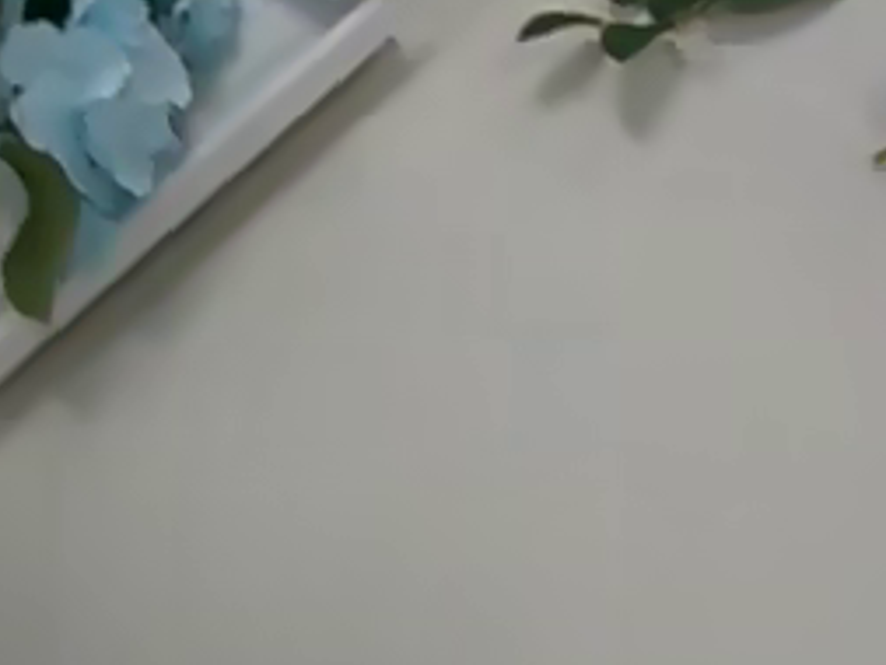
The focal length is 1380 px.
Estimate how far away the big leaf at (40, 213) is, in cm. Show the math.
Physical span ≈ 8.3 cm
Opposite edges: (37, 150), (45, 318)
Span in the image = √((45 − 37)² + (318 − 150)²) = 168 px
Distance from the camera = focal length × physical span / span in the image = 1380 × 8.3 / 168 = 68.2 cm
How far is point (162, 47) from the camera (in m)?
0.695
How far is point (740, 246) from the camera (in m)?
0.552
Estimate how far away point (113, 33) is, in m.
0.678
